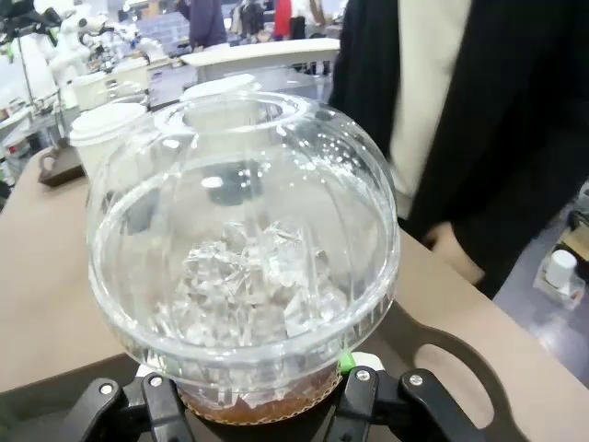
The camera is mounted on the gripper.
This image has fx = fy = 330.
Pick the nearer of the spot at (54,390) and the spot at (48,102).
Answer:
spot at (54,390)
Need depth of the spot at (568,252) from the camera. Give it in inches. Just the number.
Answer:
50.4
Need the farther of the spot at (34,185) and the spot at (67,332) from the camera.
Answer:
spot at (34,185)
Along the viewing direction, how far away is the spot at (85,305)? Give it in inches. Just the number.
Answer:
12.2
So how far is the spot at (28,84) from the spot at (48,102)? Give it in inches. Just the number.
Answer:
10.0
